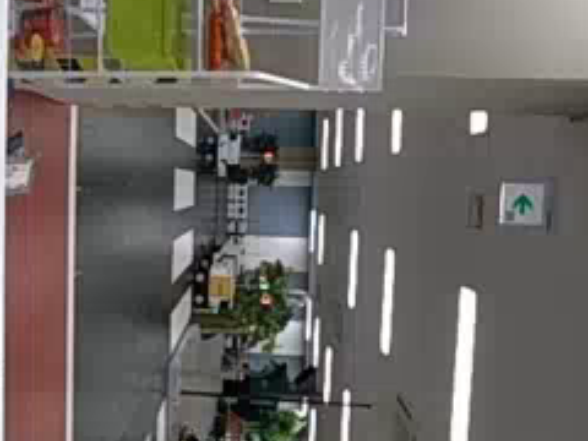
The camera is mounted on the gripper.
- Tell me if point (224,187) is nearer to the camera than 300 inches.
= no
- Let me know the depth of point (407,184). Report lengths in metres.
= 6.037
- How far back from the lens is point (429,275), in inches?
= 206.4
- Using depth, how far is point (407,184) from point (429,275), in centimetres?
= 120.5
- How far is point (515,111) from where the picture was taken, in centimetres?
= 287.3
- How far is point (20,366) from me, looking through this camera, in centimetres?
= 259.0
